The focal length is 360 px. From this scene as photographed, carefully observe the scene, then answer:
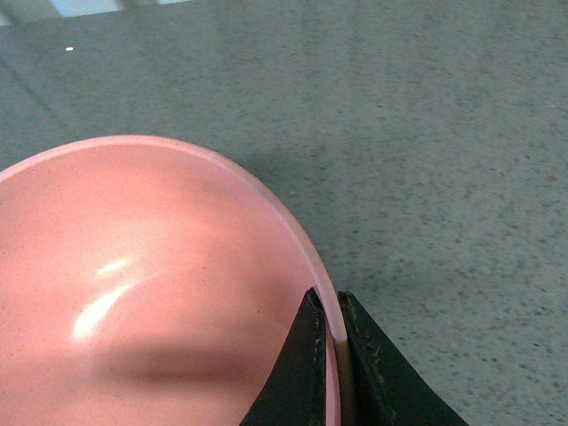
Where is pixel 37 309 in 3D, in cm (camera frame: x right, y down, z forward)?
(-9.3, 3.6, 13.5)

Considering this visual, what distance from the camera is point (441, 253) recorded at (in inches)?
9.28

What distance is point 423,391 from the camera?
6.4 cm

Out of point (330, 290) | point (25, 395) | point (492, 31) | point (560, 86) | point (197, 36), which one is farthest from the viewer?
point (197, 36)

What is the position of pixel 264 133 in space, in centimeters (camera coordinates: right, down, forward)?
(-1.6, -6.7, 30.4)

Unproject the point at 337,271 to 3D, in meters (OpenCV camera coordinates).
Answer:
(0.036, 0.039, 0.242)

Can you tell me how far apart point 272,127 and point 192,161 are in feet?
0.706

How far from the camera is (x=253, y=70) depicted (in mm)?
340

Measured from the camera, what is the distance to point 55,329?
0.138m

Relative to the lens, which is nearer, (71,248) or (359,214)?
(71,248)

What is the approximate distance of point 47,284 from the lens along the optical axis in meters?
0.136

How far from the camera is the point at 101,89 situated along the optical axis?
0.363 m

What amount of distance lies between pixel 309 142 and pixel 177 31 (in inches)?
8.30

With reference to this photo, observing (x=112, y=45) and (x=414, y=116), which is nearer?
(x=414, y=116)

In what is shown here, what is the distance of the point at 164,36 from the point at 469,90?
1.001ft

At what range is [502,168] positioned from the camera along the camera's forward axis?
25.6cm

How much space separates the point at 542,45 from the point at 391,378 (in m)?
0.348

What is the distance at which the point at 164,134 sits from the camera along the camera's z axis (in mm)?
322

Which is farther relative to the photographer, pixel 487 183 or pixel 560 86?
pixel 560 86

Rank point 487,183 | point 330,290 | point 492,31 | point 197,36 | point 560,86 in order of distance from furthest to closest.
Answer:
point 197,36
point 492,31
point 560,86
point 487,183
point 330,290

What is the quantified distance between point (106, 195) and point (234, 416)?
3.49 inches

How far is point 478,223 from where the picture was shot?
0.790 ft

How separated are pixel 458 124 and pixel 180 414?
0.880 ft
